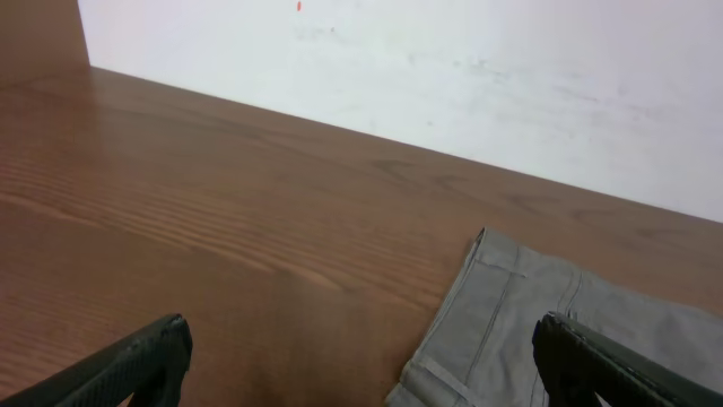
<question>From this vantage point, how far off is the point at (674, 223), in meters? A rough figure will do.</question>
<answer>0.56</answer>
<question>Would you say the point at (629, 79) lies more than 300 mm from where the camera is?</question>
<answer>Yes</answer>
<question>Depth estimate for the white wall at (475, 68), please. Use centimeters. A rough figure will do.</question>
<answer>53</answer>
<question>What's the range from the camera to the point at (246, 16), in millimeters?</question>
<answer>534</answer>
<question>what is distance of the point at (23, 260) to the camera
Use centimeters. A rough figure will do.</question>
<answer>27</answer>
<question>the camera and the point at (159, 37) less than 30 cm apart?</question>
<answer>No</answer>
